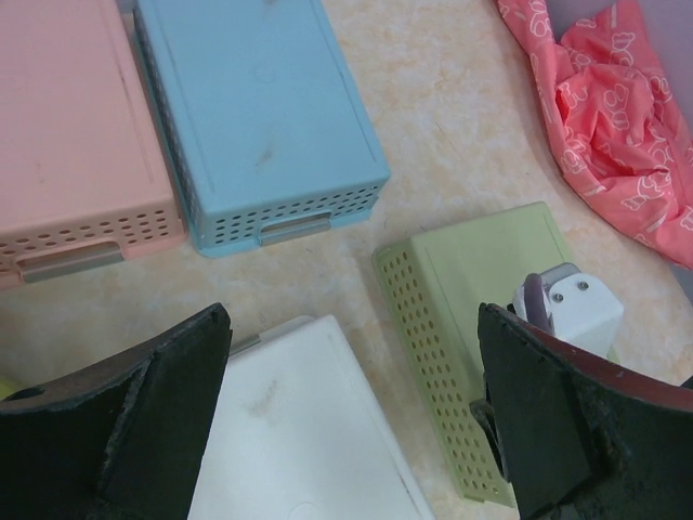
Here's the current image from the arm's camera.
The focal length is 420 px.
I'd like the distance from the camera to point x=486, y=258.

43.9 cm.

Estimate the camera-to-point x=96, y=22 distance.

38.1 cm.

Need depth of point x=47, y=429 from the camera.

6.2 cm.

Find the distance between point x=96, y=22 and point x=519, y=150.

53.7 cm.

